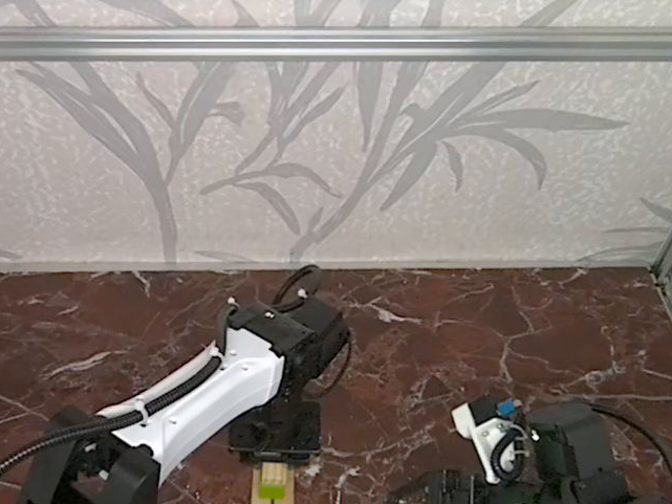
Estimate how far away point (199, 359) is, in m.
0.66
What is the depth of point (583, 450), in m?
0.67
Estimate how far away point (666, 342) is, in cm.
115.8
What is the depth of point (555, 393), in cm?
109.5
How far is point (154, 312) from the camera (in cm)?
119.0
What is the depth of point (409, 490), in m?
0.79
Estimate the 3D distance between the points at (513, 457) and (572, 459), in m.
0.11
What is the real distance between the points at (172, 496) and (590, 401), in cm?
59.3
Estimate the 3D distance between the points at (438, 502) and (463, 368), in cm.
41.4
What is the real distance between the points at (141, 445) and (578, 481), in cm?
37.5
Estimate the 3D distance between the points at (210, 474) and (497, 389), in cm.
42.5
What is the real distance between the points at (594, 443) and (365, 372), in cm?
46.8
